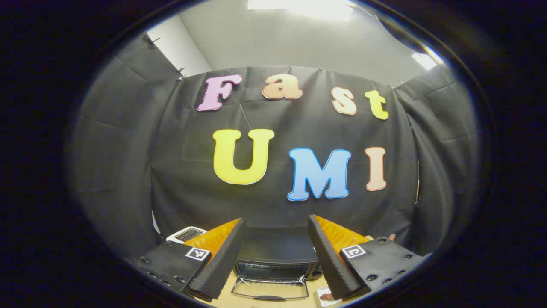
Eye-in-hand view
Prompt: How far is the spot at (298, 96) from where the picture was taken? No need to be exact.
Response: 77 cm from the camera.

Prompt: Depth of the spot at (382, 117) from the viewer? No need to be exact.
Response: 72 cm.

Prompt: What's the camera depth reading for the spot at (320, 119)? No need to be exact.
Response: Around 74 cm.

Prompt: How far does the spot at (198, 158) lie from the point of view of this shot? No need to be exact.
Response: Around 70 cm.

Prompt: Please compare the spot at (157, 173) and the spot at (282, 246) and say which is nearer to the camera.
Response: It's the spot at (282, 246).

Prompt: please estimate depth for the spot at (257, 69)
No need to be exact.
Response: 82 cm.

